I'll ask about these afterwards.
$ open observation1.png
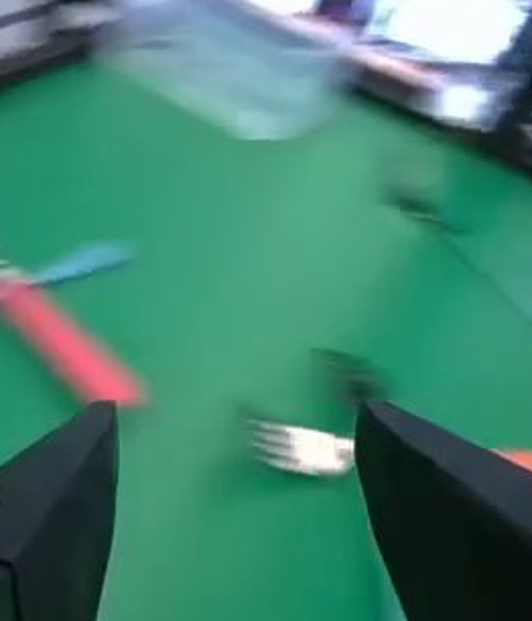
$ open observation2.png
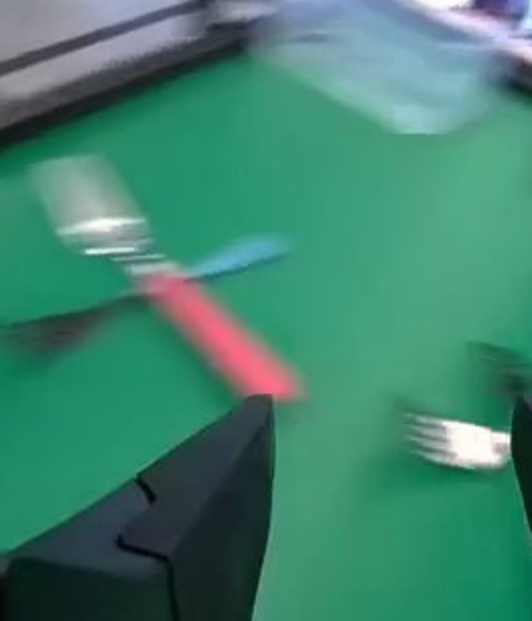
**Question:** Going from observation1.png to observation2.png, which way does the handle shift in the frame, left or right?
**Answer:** right

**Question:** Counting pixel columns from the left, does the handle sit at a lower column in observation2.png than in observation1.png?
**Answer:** no

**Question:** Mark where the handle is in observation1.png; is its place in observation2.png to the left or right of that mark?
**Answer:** right

